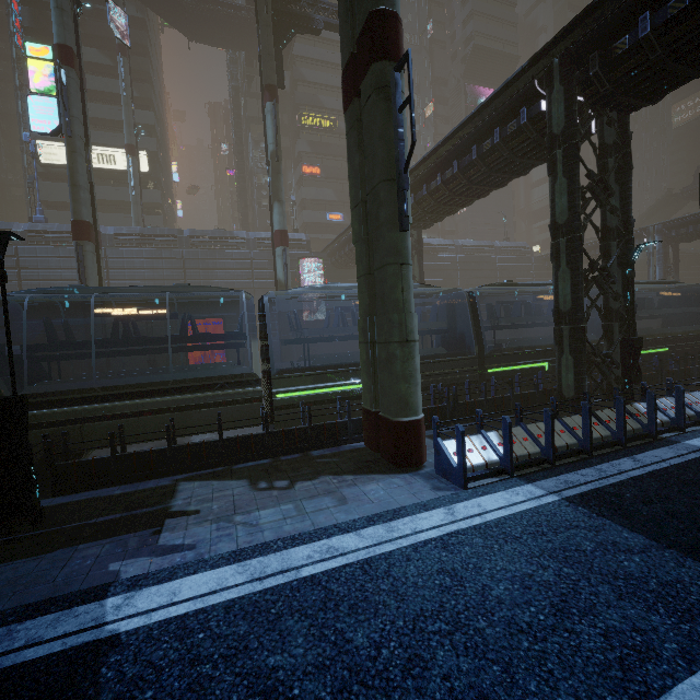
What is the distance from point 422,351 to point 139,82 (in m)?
50.9

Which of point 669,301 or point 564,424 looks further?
point 669,301

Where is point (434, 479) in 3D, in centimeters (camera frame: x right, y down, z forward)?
(183, 280, 757)

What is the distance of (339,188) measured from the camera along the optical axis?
47281 millimetres

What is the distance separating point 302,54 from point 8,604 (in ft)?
189

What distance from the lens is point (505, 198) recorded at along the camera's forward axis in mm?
58562

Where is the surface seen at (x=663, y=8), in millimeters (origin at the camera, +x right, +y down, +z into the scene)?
(8023, -8751, 8961)

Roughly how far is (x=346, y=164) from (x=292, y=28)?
24.5 m

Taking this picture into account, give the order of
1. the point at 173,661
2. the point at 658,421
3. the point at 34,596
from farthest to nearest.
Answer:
the point at 658,421
the point at 34,596
the point at 173,661

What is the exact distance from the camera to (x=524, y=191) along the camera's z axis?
78.9 m

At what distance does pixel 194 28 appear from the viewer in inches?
1532

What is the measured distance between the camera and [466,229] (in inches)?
2227

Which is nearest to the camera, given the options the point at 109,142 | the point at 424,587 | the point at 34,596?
the point at 424,587

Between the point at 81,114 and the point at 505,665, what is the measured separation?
2758cm

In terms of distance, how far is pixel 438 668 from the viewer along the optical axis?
3.36 m

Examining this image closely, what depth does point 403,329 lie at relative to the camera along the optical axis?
25.9ft

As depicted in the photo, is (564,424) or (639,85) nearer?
(564,424)

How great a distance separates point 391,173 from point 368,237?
1687 mm

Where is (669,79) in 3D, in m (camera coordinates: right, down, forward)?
(9.50, -8.04, 10.39)

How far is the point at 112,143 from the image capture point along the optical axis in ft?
130

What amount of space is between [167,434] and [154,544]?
3387 mm

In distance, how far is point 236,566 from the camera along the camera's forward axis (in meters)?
5.09

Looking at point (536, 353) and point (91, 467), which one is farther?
point (536, 353)
